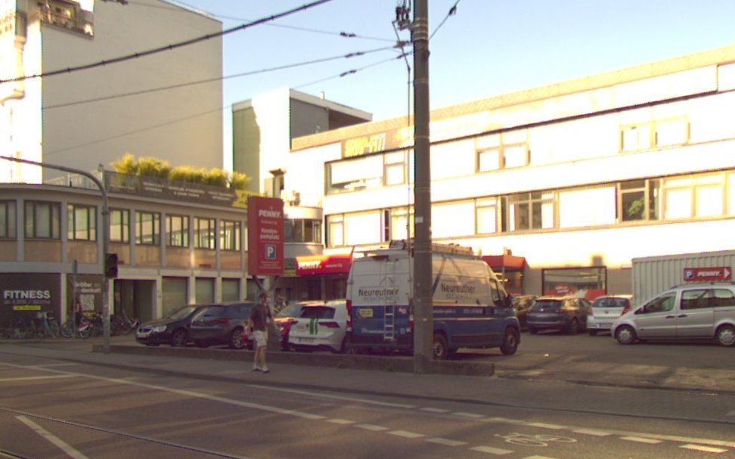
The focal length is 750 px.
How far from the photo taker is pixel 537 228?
35.0 m

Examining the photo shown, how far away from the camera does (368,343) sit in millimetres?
16126

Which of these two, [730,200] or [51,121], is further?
[51,121]

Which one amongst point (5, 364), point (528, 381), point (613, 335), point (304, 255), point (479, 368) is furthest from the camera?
point (304, 255)

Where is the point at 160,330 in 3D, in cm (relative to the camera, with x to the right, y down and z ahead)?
(-608, 287, 2185)

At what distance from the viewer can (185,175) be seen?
129 feet

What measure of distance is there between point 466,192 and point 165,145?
15.3 metres

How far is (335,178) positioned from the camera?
4296 centimetres

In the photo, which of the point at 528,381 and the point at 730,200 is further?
the point at 730,200

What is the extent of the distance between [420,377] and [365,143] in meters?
31.8

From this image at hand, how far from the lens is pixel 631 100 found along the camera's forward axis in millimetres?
33028

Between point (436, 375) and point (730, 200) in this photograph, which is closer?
point (436, 375)

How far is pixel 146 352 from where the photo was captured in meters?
16.6

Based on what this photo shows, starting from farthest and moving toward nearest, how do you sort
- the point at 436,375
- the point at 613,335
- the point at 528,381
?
the point at 613,335, the point at 436,375, the point at 528,381

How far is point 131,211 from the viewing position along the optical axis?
3652cm

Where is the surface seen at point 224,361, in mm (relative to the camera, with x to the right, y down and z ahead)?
(-2714, 2428, 14143)

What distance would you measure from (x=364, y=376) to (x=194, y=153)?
3058 cm

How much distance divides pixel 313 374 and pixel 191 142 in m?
37.2

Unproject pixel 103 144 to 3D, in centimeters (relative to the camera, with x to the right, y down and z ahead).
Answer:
(-1460, -455, 4183)

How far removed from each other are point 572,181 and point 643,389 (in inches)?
1028

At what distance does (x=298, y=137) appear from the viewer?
44.9 meters

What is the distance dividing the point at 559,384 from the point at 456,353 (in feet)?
13.6

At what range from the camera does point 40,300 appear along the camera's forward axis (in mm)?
31267
